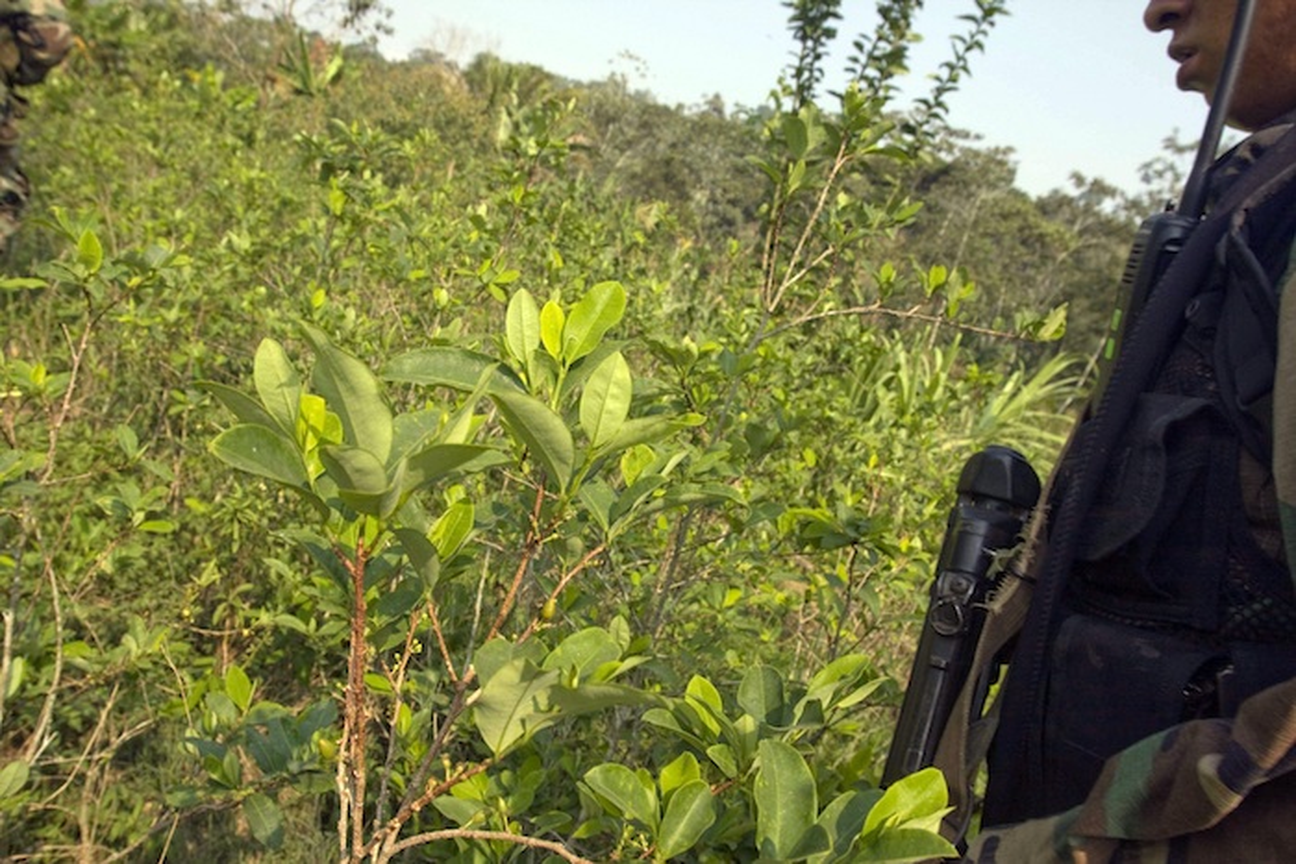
* **far object the rifle located at 959,598 vs the green leaf located at 450,370:** the rifle
* **the shiny green leaf located at 606,400 ↔ the vest pouch located at 1161,517 distance:** 381mm
* **depth at the vest pouch located at 1161,517:** 971mm
* **viewer distance to the shiny green leaf located at 606,400:** 877mm
* **distance from camera to the surface at 1185,518:** 973mm
